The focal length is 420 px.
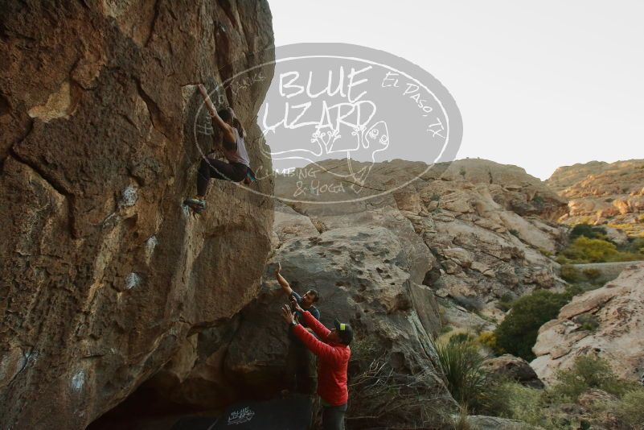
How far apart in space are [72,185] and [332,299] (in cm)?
456

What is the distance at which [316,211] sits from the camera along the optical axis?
18906 millimetres

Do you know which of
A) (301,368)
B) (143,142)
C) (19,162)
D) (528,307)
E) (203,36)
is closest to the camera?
(19,162)

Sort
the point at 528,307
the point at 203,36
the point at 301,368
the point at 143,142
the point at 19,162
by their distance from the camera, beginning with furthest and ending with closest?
the point at 528,307
the point at 301,368
the point at 203,36
the point at 143,142
the point at 19,162

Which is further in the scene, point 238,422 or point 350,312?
point 350,312

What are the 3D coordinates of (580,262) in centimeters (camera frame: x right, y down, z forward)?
(1719, 313, 2778)

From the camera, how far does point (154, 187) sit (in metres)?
3.91

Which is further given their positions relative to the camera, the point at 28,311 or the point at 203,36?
the point at 203,36

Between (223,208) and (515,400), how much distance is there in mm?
6014

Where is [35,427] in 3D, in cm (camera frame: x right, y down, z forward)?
(-217, 161, 316)

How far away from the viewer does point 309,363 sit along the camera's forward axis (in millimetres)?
5734

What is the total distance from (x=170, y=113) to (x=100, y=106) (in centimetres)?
75

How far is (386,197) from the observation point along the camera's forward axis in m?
22.8

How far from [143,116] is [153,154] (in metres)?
0.35

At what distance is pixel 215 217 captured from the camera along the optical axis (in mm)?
5266

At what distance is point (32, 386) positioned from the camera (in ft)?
10.2

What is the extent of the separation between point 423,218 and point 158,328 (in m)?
22.1

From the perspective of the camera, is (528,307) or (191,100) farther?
(528,307)

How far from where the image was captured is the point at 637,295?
35.1 feet

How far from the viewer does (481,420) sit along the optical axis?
5918 millimetres

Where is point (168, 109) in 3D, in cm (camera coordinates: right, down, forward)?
(-145, -99, 393)

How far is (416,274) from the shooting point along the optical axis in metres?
16.7

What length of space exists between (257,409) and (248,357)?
111 cm
